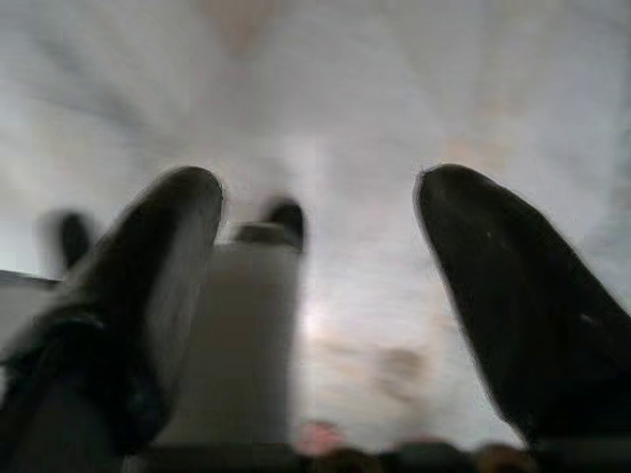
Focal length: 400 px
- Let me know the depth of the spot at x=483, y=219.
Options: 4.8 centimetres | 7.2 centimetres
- 7.2 centimetres
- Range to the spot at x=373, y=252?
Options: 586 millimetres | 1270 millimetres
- 586 millimetres
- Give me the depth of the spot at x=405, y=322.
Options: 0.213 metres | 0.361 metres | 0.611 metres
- 0.611 metres
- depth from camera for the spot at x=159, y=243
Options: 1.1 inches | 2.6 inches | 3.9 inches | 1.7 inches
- 2.6 inches
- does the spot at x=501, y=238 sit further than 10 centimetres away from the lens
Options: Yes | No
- No
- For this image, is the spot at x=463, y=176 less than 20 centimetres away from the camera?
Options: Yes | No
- Yes
